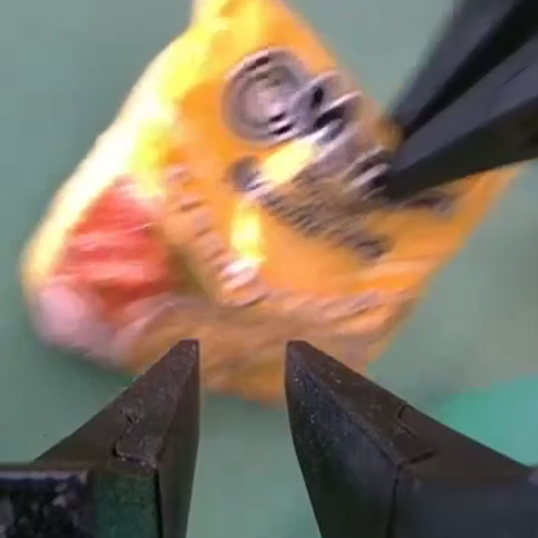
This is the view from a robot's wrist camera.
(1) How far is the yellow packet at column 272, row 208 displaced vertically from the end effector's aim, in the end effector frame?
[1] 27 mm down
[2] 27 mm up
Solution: 2
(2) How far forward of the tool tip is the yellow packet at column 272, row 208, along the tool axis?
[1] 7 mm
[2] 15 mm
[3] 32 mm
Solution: 3
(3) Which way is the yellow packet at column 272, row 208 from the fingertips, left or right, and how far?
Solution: 9 mm right
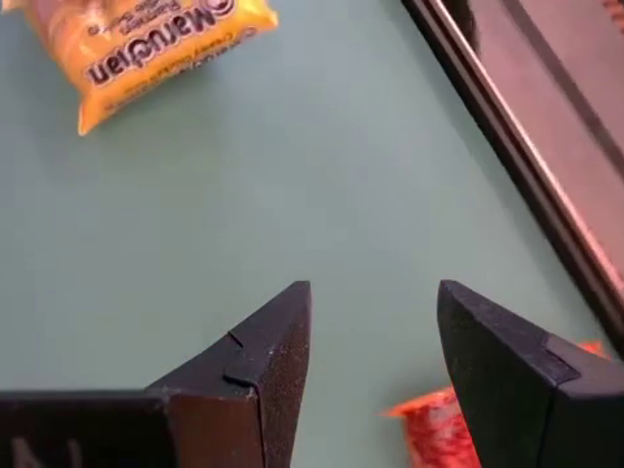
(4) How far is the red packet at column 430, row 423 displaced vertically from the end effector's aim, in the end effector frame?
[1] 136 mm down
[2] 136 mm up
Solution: 1
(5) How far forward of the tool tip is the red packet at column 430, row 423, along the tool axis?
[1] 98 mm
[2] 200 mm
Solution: 1
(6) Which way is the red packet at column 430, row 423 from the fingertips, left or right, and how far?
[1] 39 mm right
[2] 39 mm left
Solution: 1
